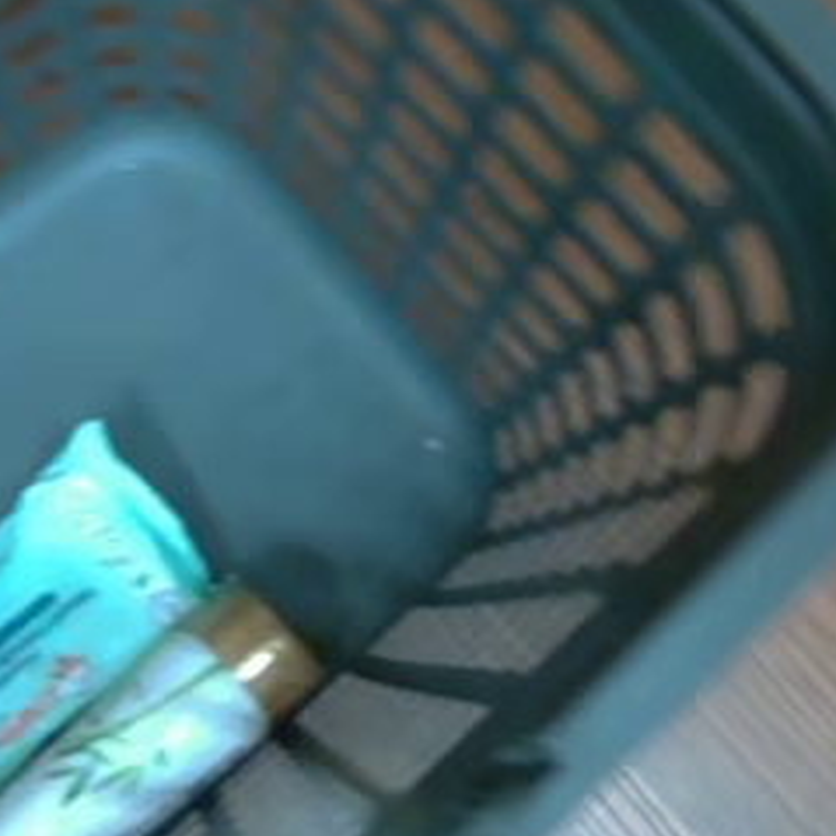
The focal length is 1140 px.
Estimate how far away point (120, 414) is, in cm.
44.6
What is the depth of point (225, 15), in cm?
39.4
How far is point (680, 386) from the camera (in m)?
0.32
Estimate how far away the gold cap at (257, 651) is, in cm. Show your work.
True span ~ 4.8 cm
Endpoints: (209, 603), (303, 697)
Span in pixels = sqrt((303 - 209)**2 + (697 - 603)**2) = 133 px
Depth = focal length * true span / span in pixels = 1140 * 4.8 / 133 = 41.1 cm
